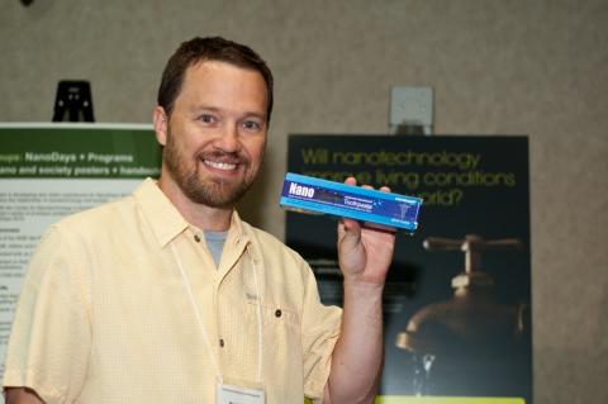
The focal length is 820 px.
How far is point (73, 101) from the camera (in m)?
3.338
